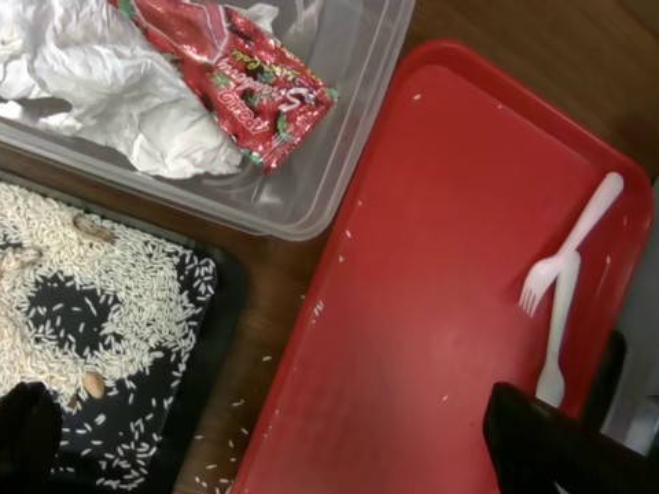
the red-and-white wrapper at [243, 69] left/right from fingers	Left by 1.5cm
the red-and-white wrapper at [243, 69] forward offset from the gripper tips along the tool axis	18.1cm
the crumpled tissue at [67, 55] fingertip range	19.8cm
hand-cam up/down offset from the tool axis to the red-and-white wrapper at [243, 69]	Up by 5.4cm
